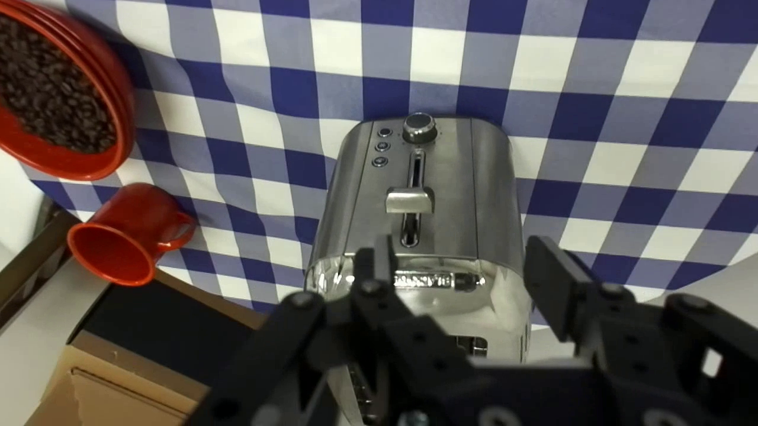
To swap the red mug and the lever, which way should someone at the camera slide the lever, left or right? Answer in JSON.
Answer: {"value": "left"}
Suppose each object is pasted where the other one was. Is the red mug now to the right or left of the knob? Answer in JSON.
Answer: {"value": "right"}
